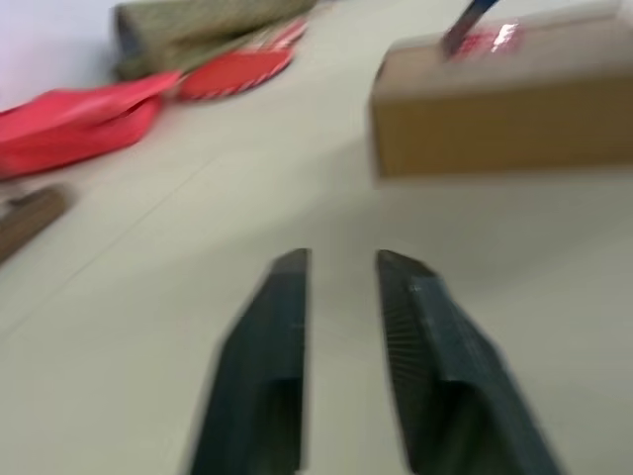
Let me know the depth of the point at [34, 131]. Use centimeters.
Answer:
It's 42.3 centimeters away.
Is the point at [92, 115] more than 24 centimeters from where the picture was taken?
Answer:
yes
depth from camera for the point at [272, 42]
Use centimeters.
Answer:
Roughly 63.7 centimeters.
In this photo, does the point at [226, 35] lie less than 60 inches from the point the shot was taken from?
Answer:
yes
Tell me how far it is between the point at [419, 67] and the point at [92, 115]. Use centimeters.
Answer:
I get 36.5 centimeters.
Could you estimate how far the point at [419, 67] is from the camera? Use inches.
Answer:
Depth: 9.7 inches.
